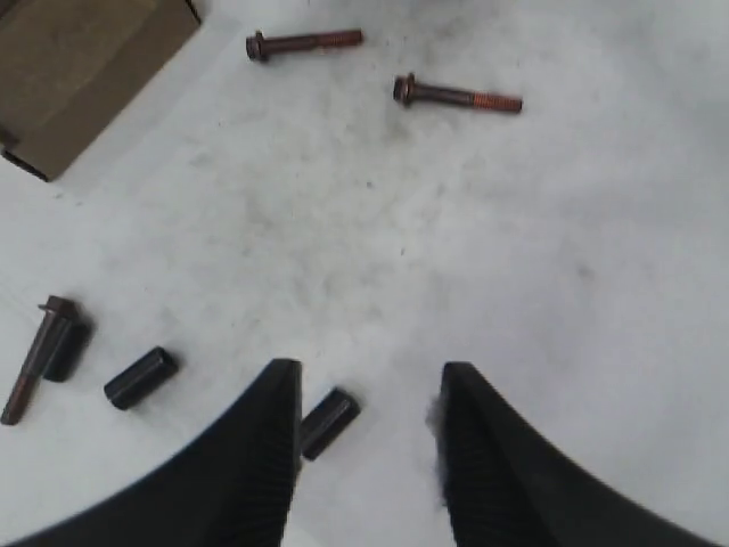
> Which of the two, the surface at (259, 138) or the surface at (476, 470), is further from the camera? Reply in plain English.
The surface at (259, 138) is the farther one.
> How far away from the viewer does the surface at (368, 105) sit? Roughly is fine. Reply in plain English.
About 0.34 metres.
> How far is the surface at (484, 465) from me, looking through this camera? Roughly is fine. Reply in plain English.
I'd say 0.09 metres.
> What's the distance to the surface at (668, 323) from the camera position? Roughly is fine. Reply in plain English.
Approximately 0.27 metres.
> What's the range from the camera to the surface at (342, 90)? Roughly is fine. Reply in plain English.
About 0.35 metres from the camera.
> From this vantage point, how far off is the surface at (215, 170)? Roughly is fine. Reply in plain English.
Looks like 0.34 metres.
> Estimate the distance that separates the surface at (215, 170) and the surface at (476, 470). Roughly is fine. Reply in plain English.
Looks like 0.28 metres.
